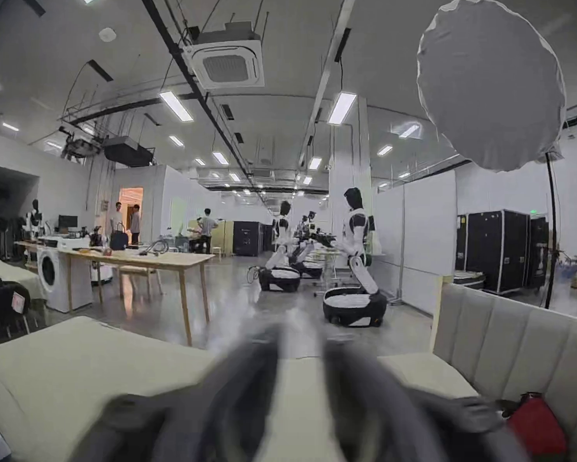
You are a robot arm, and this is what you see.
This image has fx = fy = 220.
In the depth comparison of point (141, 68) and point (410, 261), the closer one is point (410, 261).
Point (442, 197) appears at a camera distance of 219 cm.
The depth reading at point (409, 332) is 196 cm.
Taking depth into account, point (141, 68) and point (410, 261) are 639 cm apart.
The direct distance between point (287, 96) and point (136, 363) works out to 660 cm.
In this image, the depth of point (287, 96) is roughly 557 cm.
